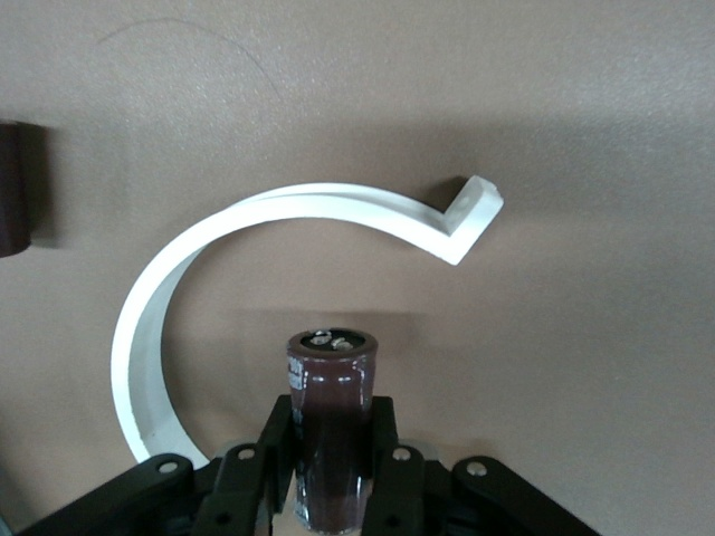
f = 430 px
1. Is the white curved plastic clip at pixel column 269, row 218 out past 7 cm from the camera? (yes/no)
yes
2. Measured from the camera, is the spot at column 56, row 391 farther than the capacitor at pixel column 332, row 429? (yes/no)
yes
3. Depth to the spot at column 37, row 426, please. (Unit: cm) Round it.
20 cm
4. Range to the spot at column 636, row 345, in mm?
172 mm
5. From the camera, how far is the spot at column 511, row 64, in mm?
143 mm
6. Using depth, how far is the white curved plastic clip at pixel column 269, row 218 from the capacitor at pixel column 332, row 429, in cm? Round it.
7 cm
